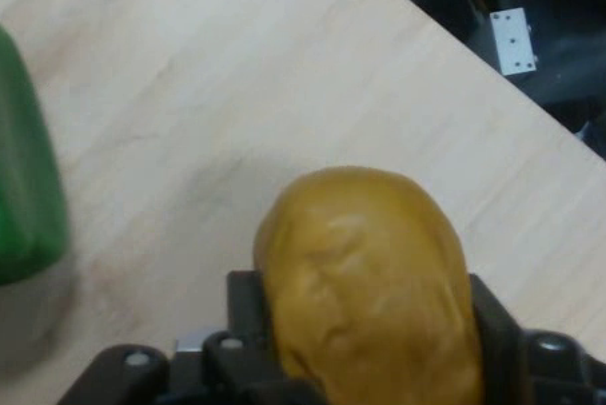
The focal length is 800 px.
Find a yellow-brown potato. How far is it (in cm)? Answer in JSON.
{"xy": [359, 258], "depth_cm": 15.7}
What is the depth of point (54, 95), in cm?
24.5
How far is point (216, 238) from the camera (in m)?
0.238
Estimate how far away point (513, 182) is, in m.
0.238
